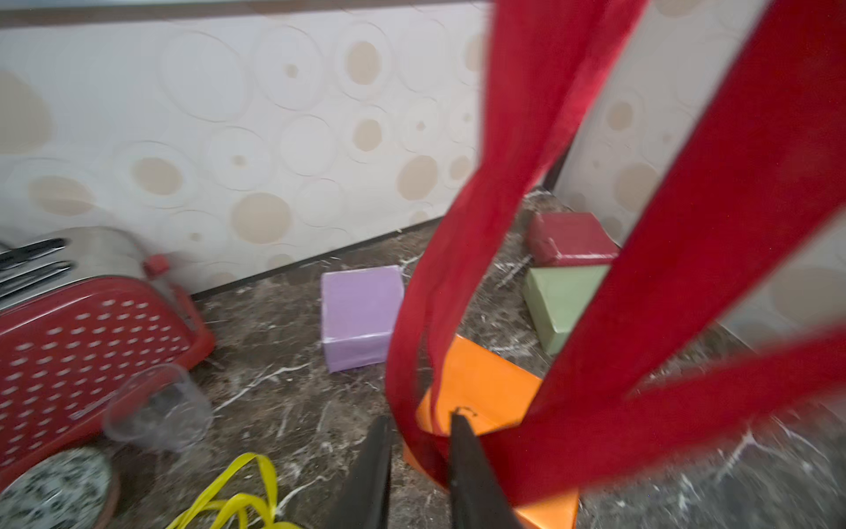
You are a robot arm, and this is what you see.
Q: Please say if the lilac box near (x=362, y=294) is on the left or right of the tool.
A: left
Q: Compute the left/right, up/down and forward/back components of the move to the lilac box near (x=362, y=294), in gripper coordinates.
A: left: 0.090 m, down: 0.169 m, forward: 0.344 m
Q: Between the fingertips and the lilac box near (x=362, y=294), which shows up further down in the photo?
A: the fingertips
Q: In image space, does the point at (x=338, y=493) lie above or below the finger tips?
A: below
